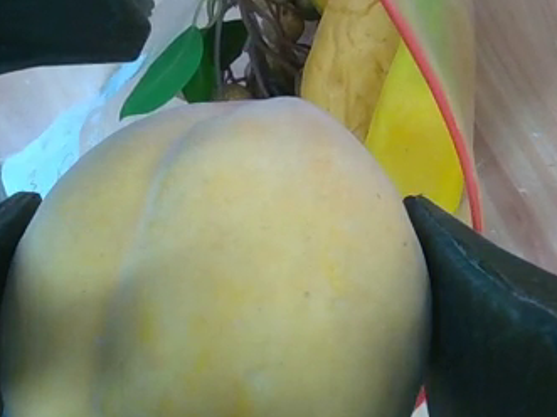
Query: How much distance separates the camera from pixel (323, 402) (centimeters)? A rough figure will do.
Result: 9 cm
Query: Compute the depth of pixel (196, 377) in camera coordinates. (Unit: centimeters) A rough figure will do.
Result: 9 cm
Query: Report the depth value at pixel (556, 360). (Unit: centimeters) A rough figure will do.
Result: 8 cm
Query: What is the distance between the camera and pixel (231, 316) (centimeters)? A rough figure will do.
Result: 9 cm
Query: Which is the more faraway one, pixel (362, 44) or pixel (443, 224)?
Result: pixel (362, 44)
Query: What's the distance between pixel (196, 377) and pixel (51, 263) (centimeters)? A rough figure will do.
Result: 3 cm
